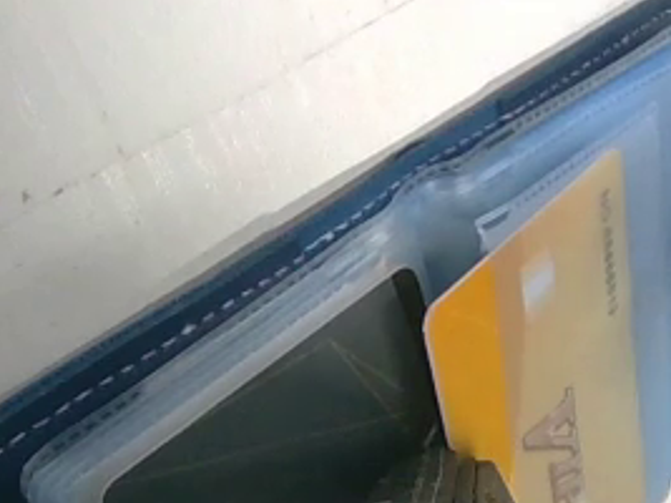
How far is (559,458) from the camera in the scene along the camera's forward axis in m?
0.170

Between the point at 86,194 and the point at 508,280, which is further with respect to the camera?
the point at 508,280

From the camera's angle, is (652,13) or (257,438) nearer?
(257,438)

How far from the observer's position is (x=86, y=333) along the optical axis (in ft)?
0.411

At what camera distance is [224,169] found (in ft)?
0.437

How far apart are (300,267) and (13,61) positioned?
0.043 meters

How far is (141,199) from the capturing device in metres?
0.127

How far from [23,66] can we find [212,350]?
1.56 inches

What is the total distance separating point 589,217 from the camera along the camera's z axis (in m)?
0.162

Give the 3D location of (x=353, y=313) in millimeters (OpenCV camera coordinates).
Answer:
(3, 9, 138)

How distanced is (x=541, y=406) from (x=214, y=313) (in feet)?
0.200

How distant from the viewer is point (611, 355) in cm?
17.5

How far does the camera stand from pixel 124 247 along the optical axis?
0.127 meters

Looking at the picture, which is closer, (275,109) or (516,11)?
(275,109)

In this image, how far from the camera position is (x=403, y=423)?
0.488 ft

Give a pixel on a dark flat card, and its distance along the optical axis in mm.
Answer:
[262,466], 134 mm

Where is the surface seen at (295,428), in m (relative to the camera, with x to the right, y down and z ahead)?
(-0.005, 0.024, 0.136)

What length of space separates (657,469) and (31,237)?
0.139 meters

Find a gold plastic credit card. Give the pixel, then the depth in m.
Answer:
(561,353), 0.164 m
